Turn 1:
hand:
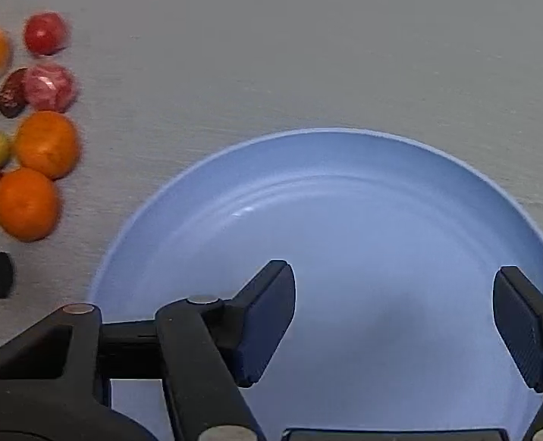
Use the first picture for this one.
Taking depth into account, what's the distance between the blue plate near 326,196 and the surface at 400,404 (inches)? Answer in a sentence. The distance from the blue plate near 326,196 to the surface at 400,404 is 4.0 in.
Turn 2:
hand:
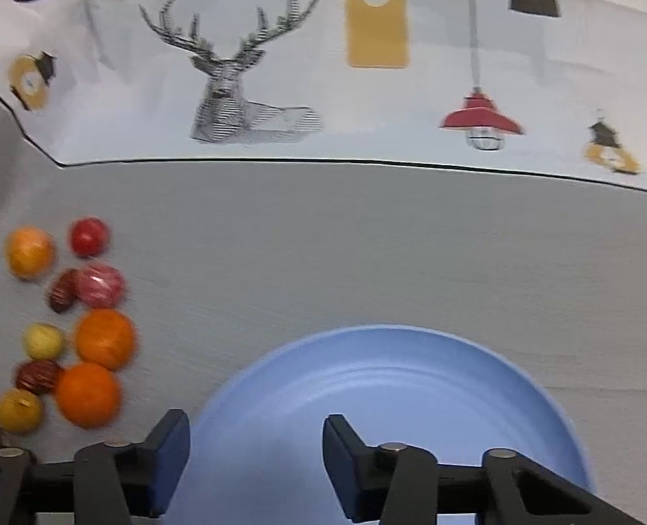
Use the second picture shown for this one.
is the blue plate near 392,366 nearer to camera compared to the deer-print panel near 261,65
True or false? true
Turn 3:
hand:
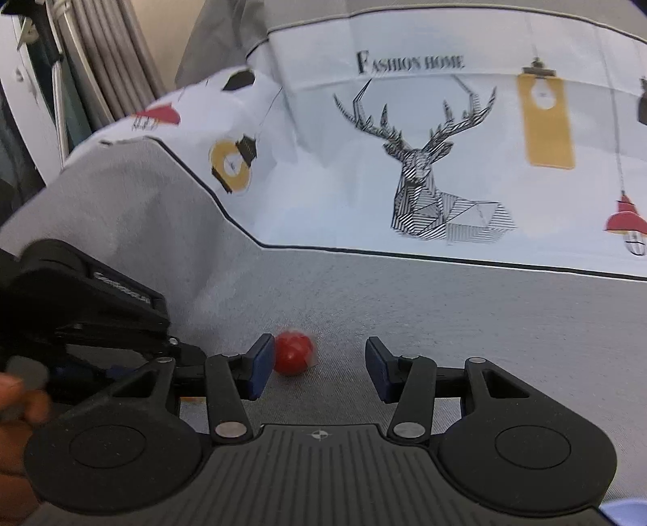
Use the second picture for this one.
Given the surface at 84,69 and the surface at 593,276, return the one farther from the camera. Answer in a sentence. Of the surface at 84,69 and the surface at 593,276, the one sitting further away is the surface at 84,69.
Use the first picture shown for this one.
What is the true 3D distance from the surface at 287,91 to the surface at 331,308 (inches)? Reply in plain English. Straight-line distance, the surface at 287,91 to the surface at 331,308: 5.3 in.
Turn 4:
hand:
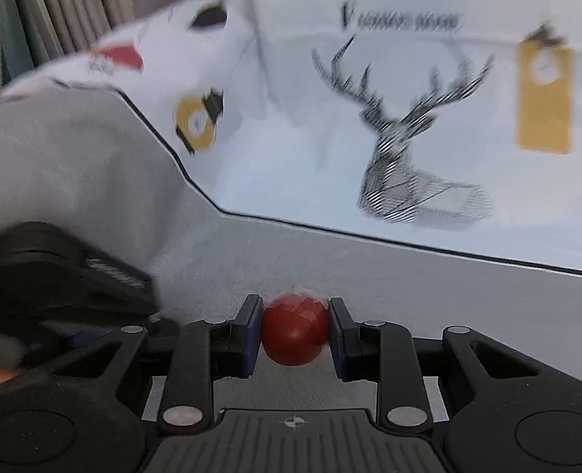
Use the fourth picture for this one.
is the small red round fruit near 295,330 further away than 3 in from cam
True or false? true
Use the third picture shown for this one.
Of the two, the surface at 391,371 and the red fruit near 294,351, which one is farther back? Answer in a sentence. Out of the surface at 391,371 and the red fruit near 294,351, the one further from the camera is the red fruit near 294,351.
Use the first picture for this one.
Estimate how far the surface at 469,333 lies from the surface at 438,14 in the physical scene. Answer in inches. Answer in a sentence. The direct distance between the surface at 438,14 and the surface at 469,333 works out to 8.3 in.
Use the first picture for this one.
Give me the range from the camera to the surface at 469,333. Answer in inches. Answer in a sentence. The distance from the camera to the surface at 469,333 is 8.8 in.
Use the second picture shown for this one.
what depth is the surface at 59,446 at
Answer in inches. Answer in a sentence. Along the camera's viewing axis, the surface at 59,446 is 9.0 in out.
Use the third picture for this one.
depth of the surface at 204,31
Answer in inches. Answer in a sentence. In camera coordinates, the surface at 204,31 has a depth of 15.2 in.
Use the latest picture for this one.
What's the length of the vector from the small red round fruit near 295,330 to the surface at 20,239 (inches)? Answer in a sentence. A string stretched from the small red round fruit near 295,330 to the surface at 20,239 would measure 3.9 in.
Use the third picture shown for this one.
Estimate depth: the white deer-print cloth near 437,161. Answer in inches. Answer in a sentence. The distance between the lens and the white deer-print cloth near 437,161 is 11.6 in.
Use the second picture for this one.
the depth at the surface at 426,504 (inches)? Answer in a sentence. Seen from the camera, the surface at 426,504 lies at a depth of 2.8 in.
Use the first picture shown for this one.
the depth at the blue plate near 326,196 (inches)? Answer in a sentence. The camera sees the blue plate near 326,196 at a depth of 10.4 in.
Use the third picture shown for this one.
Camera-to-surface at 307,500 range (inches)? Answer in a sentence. Looking through the camera, the surface at 307,500 is about 1.5 in away.
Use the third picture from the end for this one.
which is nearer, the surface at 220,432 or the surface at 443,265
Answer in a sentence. Between the surface at 443,265 and the surface at 220,432, the nearer to the camera turns out to be the surface at 220,432.
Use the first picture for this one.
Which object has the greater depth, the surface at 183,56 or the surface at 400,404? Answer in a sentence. Of the surface at 183,56 and the surface at 400,404, the one sitting further away is the surface at 183,56.
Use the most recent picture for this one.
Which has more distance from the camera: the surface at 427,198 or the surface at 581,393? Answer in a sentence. Comparing the surface at 427,198 and the surface at 581,393, the more distant object is the surface at 427,198.
